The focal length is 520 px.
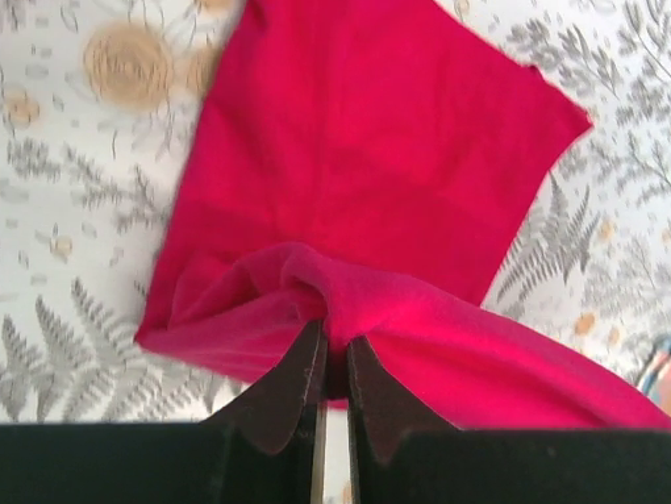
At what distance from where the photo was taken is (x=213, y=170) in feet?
0.89

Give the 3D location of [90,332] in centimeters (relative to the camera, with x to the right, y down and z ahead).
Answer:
(-13.1, 4.3, 27.4)

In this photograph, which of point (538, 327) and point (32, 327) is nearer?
point (32, 327)

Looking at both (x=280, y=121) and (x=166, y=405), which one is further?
(x=166, y=405)

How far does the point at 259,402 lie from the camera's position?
88 millimetres

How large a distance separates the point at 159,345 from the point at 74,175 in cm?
9.5

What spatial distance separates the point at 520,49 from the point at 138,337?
0.950ft

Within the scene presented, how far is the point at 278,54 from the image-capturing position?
267 millimetres

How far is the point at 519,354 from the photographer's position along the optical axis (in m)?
0.19

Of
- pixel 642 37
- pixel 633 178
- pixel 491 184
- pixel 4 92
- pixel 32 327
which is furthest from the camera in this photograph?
pixel 633 178

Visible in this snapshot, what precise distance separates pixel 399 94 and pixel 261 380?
0.769 ft

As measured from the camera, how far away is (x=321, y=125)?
28.6 cm

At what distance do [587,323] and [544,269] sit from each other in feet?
0.27

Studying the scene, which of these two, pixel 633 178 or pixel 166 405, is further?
pixel 633 178

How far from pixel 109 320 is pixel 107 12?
15.2 cm

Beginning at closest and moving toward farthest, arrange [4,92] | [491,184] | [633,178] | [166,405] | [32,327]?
[4,92]
[32,327]
[166,405]
[491,184]
[633,178]

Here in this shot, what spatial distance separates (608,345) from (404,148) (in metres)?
0.29

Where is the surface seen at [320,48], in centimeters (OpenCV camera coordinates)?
(-0.8, -10.7, 27.5)

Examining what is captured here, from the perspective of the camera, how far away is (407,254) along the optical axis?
1.084ft

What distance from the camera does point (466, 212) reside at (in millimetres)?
337

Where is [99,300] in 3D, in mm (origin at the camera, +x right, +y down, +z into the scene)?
(-125, 26, 271)

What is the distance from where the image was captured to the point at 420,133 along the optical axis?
30.8cm

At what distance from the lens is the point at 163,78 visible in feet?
0.84
